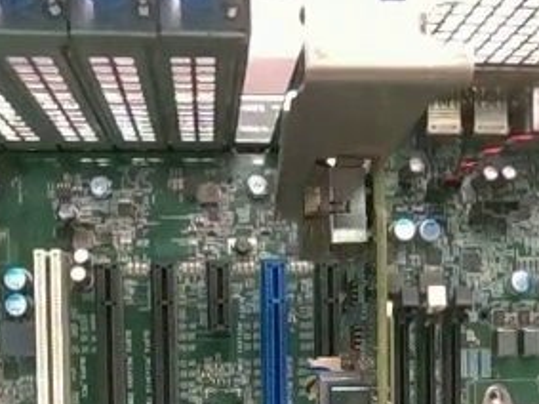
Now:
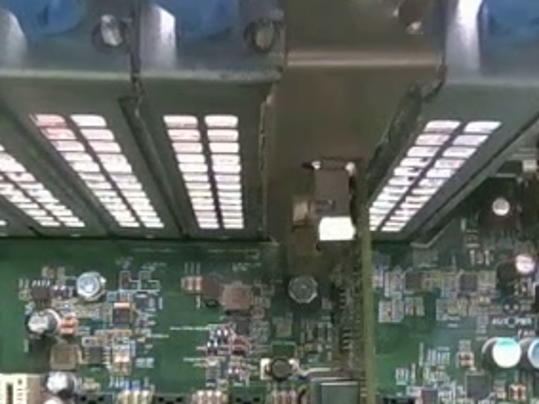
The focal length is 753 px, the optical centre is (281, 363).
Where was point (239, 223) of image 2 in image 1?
[210, 137]
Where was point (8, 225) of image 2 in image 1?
[40, 141]
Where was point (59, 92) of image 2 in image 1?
[110, 43]
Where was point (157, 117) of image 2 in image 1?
[166, 59]
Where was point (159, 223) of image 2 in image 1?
[153, 138]
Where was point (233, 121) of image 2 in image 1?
[212, 60]
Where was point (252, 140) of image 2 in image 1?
[224, 72]
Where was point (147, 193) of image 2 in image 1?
[150, 113]
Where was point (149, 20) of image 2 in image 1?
[165, 1]
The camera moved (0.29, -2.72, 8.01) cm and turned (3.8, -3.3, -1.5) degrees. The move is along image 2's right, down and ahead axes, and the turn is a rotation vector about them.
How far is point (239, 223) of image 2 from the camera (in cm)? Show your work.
Match in image 1: (210, 137)
Lens distortion: small
Without the rotation = (210, 137) rotated by (-3.8, 3.3, 1.5) degrees = (260, 190)
Shift in y = 190 - 223 = -33 px
Pixels from centre = 190 - 363 = -173 px
Depth = (focal length · move down - pixels from centre · move ahead) / shift = (753 · (-2.72) - (-173) · 8.01) / (-33) = (-2048.16 - (-1385.73)) / (-33) = -662.43 / (-33) = 20.1 cm
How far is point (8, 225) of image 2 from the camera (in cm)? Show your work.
Match in image 1: (40, 141)
Lens distortion: small
Without the rotation = (40, 141) rotated by (-3.8, 3.3, 1.5) degrees = (96, 192)
Shift in x = 96 - 8 = 88 px
Pixels from centre = 96 - 281 = -185 px
Depth = (focal length · move right - pixels from centre · move ahead) / shift = (753 · 0.29 - (-185) · 8.01) / 88 = (218.37 - (-1481.85)) / 88 = 1700.22 / 88 = 19.3 cm
